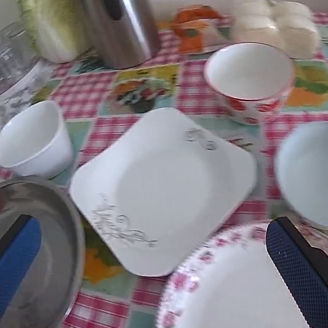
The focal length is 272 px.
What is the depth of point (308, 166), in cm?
24.5
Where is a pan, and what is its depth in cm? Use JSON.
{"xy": [51, 268], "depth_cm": 27.4}
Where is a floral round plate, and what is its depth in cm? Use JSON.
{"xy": [239, 317], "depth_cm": 19.3}
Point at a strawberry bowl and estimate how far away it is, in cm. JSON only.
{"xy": [248, 82], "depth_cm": 36.3}
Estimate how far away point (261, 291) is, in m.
0.202
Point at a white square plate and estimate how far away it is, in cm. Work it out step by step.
Location: (164, 184)
Endpoints: (102, 239), (223, 139)
Apparent size = sqrt((223 - 102)^2 + (239 - 139)^2) = 157 px
Real size: about 17.0 cm
Depth = focal length * real size / apparent size = 272 * 17.0 / 157 = 29.5 cm
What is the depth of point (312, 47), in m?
0.356
